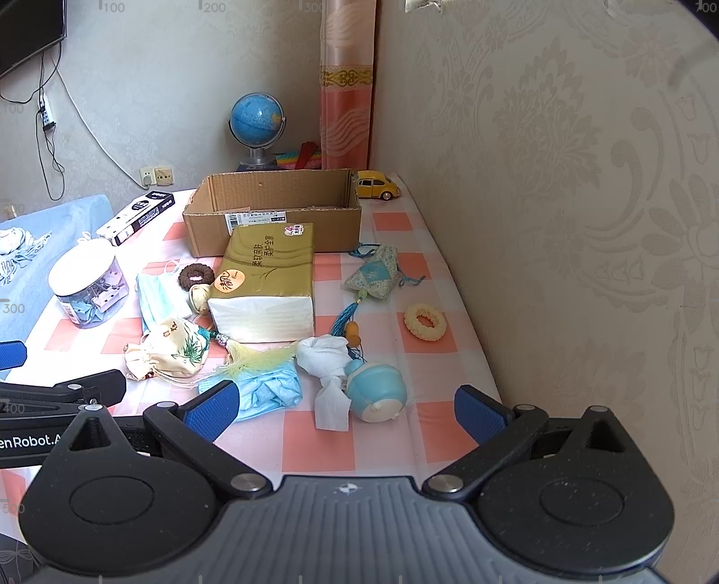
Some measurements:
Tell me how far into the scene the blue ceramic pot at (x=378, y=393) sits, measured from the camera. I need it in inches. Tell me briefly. Depth: 9.3 inches.
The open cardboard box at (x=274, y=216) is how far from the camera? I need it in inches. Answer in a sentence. The depth is 15.1 inches.
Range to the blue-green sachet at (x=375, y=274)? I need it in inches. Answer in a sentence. That's 14.4 inches.
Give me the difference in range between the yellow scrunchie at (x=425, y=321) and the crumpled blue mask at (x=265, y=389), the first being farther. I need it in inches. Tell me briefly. 3.8 inches, approximately.
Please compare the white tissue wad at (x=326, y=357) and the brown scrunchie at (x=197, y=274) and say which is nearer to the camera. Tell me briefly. Closer: the white tissue wad
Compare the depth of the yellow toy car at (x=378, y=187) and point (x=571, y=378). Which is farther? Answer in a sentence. The yellow toy car at (x=378, y=187) lies farther out.
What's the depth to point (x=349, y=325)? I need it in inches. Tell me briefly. About 12.8 inches from the camera.
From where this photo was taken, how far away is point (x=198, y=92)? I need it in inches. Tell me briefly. 41.1 inches, roughly.
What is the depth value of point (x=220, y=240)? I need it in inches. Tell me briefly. Looks like 15.7 inches.
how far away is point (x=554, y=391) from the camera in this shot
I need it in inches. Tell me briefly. Approximately 8.7 inches.
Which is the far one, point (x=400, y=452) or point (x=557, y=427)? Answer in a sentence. Point (x=400, y=452) is the farther one.
